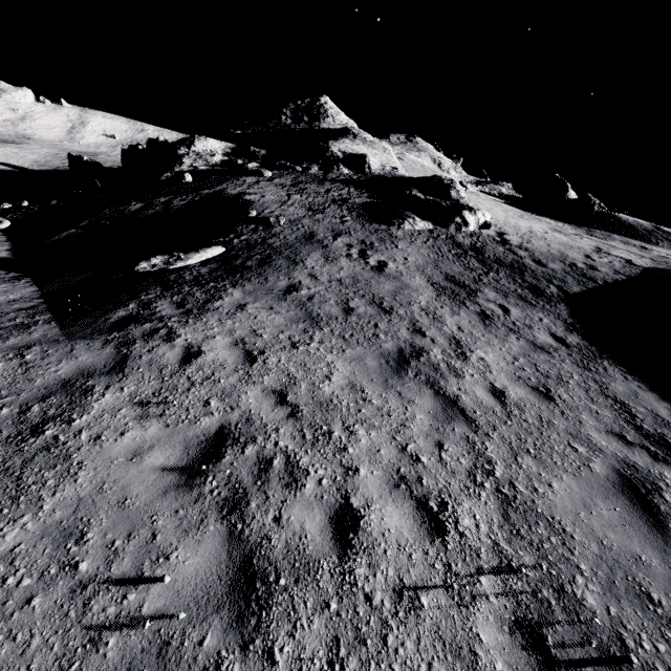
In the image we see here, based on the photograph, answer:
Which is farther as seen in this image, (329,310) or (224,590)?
(329,310)

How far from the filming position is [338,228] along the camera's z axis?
625 inches

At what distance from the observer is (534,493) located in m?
4.49

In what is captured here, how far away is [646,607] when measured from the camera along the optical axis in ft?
11.2

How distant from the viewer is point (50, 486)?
3727mm

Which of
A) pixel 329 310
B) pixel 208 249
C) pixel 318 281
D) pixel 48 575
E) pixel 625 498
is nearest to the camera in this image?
pixel 48 575

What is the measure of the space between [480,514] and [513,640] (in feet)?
4.02

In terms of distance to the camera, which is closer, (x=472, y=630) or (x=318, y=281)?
(x=472, y=630)

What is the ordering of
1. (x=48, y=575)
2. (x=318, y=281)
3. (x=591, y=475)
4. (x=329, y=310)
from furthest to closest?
(x=318, y=281) → (x=329, y=310) → (x=591, y=475) → (x=48, y=575)

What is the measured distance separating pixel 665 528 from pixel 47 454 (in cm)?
770

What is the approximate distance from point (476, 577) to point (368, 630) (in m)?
1.30

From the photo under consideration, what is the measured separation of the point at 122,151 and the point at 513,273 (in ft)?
122

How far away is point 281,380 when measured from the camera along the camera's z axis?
5957mm

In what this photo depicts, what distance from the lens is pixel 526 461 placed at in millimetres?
4973

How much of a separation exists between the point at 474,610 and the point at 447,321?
6.74m

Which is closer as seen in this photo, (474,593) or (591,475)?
(474,593)

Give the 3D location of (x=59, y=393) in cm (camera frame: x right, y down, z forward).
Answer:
(-409, 86, 496)

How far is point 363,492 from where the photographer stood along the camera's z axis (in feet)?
13.6

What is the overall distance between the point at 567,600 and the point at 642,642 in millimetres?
614

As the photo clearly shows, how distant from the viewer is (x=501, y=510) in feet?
13.9

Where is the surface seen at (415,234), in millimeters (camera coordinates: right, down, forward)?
(4019, -5070, 16812)

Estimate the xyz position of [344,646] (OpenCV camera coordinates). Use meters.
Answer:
(0.08, 2.63, 2.84)

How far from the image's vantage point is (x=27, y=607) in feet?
9.23
